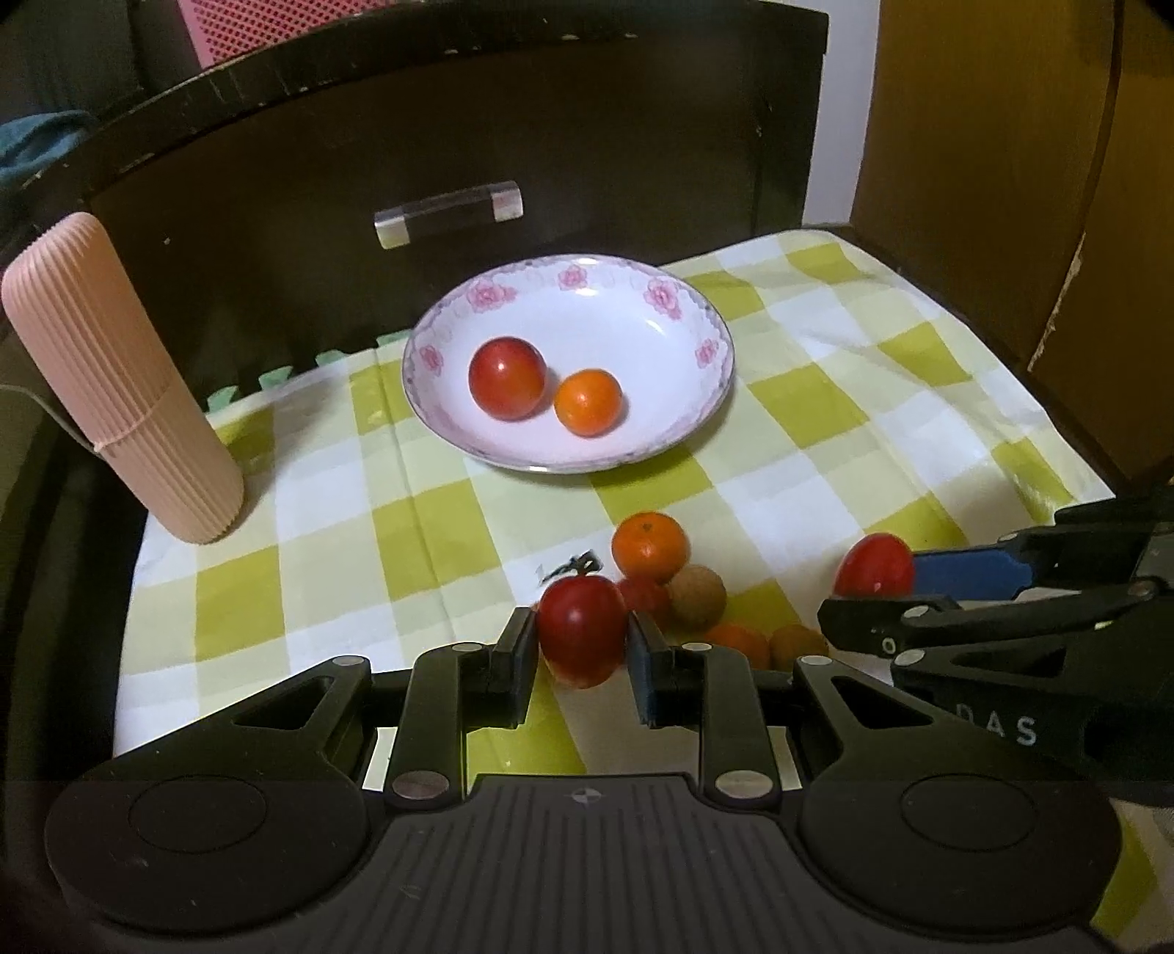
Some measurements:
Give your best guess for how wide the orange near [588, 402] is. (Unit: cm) The breadth of the orange near [588, 402] is about 3.6 cm.
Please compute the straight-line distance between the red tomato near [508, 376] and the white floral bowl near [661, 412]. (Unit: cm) The segment joining the red tomato near [508, 376] and the white floral bowl near [661, 412] has a length of 8.5 cm.
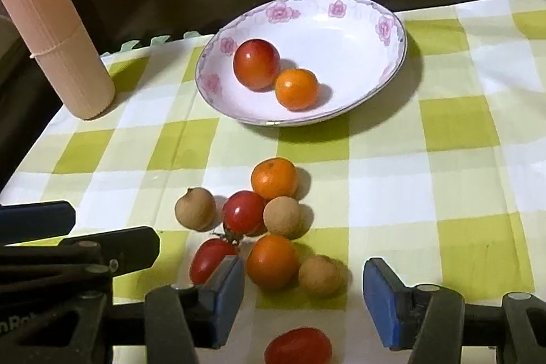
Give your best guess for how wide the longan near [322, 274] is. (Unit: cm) The breadth of the longan near [322, 274] is about 2.8 cm.
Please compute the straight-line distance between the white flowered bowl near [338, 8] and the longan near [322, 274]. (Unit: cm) The segment joining the white flowered bowl near [338, 8] and the longan near [322, 274] has a length of 27.8 cm.
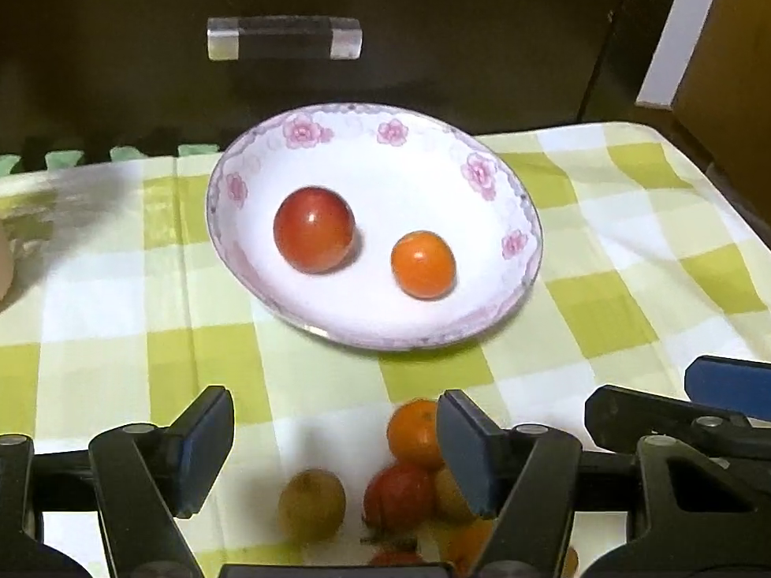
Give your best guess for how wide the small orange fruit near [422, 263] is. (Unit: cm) The breadth of the small orange fruit near [422, 263] is about 3.3 cm.
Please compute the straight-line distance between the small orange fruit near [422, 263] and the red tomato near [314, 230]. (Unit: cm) The segment joining the small orange fruit near [422, 263] and the red tomato near [314, 230] has a length of 5.7 cm.
